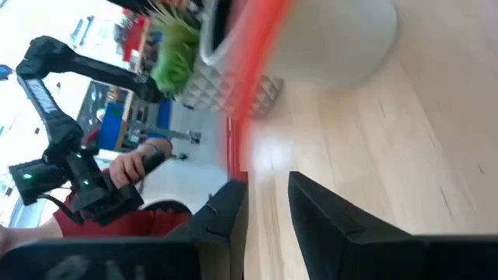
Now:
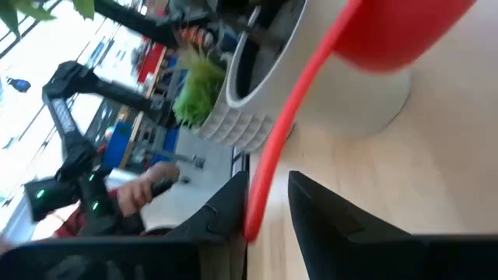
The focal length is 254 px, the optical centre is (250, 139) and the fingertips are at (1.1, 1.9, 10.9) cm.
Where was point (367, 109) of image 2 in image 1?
[353, 55]
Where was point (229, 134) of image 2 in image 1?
[214, 99]
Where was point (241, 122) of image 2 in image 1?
[225, 85]
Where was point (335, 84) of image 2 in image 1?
[315, 28]
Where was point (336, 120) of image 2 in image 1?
[320, 69]
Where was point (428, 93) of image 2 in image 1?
[417, 31]
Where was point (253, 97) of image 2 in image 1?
[228, 50]
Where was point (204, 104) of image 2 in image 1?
[183, 69]
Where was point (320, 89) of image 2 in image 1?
[298, 35]
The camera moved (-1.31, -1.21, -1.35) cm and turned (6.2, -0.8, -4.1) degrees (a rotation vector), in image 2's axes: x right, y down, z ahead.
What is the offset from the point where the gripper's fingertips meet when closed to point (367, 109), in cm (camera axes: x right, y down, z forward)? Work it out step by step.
In image 1: (353, 55)
Lens distortion: small
Without the rotation = (353, 55) rotated by (-6.2, 0.8, 4.1) degrees = (359, 92)
Shift in y = 92 − 109 = -17 px
Pixels from centre = 92 − 139 = -47 px
Depth = (focal length × move down − pixels from centre × move ahead) / shift = (254 × (-1.21) − (-47) × (-1.35)) / (-17) = (-307.34 − 63.45) / (-17) = -370.79 / (-17) = 21.8 cm
Right of the camera ≈ 10.2 cm
Down from the camera ≈ -2.6 cm
From the fingertips = (right, down, depth) − fingertips = (10.2, -2.6, 21.8) − (1.1, 1.9, 10.9) = (9.1, -4.5, 10.9) cm
Between the fingers? no
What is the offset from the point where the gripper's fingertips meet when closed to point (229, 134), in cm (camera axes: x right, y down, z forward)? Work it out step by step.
In image 1: (214, 99)
Lens distortion: small
Without the rotation = (214, 99) rotated by (-6.2, 0.8, 4.1) degrees = (220, 125)
Shift in x = 220 − 229 = -9 px, too small to triangulate
Depth ≈ 36.6 cm
Right of the camera = (x − centre x) × depth / focal length = (229 − 250) × 36.6 / 254 = -3.0 cm
Down from the camera = (y − centre y) × depth / focal length = (134 − 139) × 36.6 / 254 = -0.7 cm
From the fingertips = (right, down, depth) − fingertips = (-3.0, -0.7, 36.6) − (1.1, 1.9, 10.9) = (-4.1, -2.6, 25.7) cm
Between the fingers? no
